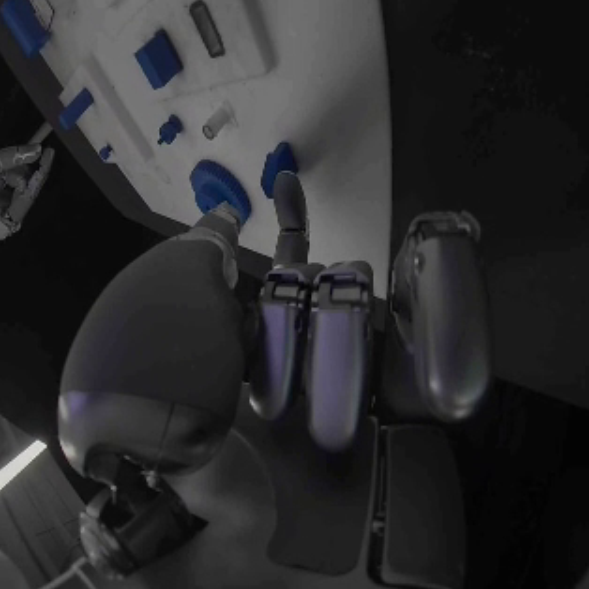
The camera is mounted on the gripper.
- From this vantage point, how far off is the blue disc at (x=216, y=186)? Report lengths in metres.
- 0.192 meters.
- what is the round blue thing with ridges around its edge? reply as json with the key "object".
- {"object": "gear"}
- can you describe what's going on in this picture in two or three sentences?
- a dark robotic hand is reaching over a pale work surface with several blue parts on it. the surroundings are mostly dark, and part of another robotic hand shows at the left edge.
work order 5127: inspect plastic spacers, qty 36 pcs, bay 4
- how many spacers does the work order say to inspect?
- 36 pcs
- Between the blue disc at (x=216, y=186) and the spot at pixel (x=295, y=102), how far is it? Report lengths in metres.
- 0.102 meters.
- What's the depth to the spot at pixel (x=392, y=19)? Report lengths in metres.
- 0.071 meters.
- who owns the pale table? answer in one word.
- unknown
